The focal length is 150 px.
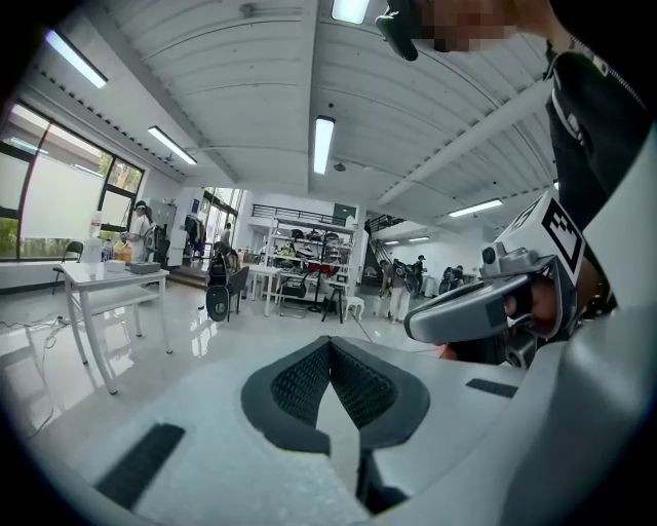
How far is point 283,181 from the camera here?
12.088 ft

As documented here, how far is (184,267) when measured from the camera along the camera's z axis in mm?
3494

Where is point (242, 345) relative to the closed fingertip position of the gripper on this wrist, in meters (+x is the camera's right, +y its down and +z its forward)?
(-0.977, 0.930, 1.401)

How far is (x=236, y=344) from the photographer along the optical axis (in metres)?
1.495

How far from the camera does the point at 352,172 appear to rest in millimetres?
2890

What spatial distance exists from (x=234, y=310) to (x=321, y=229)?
2.524 m

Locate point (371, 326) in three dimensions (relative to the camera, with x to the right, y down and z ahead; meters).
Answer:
(0.813, 1.251, 2.727)

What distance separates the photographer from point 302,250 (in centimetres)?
352.0

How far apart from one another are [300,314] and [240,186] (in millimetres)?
3639

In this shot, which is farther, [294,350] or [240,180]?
[240,180]

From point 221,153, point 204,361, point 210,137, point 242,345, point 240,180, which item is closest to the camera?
point 204,361

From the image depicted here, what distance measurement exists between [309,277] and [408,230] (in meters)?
3.866

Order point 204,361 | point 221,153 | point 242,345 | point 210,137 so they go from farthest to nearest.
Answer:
point 221,153 > point 210,137 > point 242,345 > point 204,361

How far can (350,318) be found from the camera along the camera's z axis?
9.844 feet

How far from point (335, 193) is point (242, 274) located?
10.014ft

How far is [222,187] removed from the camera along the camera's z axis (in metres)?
3.664

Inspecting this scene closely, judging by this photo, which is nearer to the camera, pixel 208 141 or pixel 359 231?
pixel 208 141

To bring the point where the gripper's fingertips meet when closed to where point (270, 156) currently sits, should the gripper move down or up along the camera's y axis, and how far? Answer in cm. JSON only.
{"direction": "up", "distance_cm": 208.2}

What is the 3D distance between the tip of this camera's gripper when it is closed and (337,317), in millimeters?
3057

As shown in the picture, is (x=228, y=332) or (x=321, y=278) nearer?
(x=228, y=332)

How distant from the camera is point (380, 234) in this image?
558.4 centimetres

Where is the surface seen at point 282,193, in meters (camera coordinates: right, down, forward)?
(-1.189, -1.750, 3.846)

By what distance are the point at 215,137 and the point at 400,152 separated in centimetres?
316.8

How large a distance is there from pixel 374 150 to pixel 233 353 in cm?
332.4

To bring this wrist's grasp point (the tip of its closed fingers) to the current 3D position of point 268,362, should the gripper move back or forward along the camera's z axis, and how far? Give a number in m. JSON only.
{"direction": "forward", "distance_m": 1.236}

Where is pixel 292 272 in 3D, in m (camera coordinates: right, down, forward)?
(-0.770, 0.283, 3.291)

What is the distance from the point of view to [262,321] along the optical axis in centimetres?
224.6
